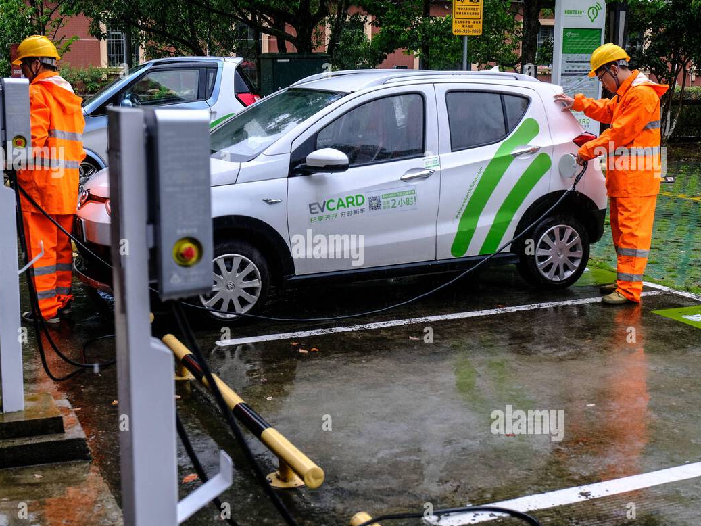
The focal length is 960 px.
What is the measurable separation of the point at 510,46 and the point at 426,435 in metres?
18.9

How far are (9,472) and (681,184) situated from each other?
1452 cm

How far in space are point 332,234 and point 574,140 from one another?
96.0 inches

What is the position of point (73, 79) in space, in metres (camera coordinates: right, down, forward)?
(-8.28, -5.48, 28.69)

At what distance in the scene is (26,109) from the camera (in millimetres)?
4883

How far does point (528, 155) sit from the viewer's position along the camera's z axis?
325 inches

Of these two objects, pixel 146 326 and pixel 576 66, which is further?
pixel 576 66

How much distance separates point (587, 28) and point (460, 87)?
190 inches

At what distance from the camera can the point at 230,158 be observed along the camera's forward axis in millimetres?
7573

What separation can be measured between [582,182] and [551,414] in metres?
3.32

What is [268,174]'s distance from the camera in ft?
24.1

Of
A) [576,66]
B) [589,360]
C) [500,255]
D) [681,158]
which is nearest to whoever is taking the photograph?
[589,360]

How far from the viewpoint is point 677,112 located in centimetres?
2310

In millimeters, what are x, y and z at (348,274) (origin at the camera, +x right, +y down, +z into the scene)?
(-16, 94, 7673)

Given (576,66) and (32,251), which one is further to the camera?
(576,66)

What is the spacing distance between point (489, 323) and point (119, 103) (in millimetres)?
7929

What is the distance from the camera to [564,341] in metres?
7.28

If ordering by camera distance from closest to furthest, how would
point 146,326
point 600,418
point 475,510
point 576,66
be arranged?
point 146,326
point 475,510
point 600,418
point 576,66

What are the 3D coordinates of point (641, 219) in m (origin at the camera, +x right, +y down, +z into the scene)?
(2.49, -0.37, 8.31)

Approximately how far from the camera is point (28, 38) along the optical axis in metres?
7.26

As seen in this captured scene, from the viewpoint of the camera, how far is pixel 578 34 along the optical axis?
1224 cm

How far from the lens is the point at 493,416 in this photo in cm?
568
